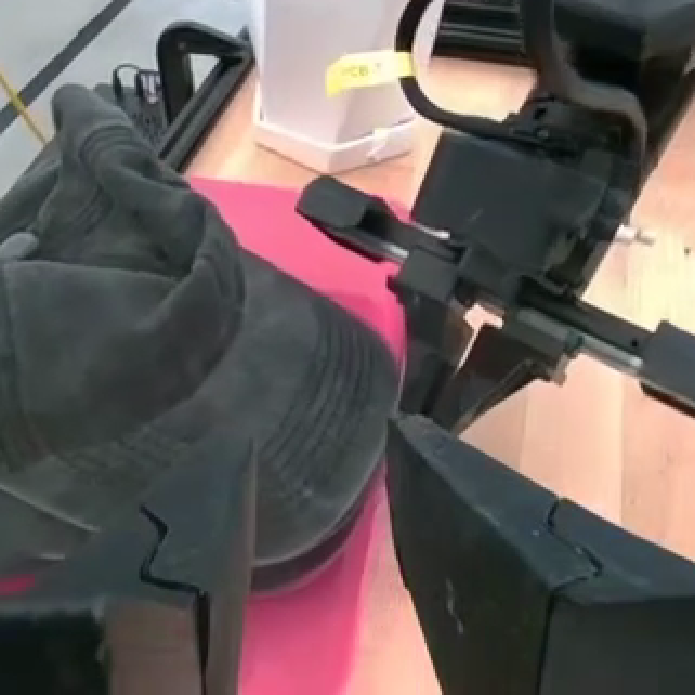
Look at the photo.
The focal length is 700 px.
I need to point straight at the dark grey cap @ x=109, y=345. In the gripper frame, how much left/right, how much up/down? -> You'd move 2.2 inches left and 1.4 inches down.
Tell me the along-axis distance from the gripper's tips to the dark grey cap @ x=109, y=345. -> 4.7 inches ahead.
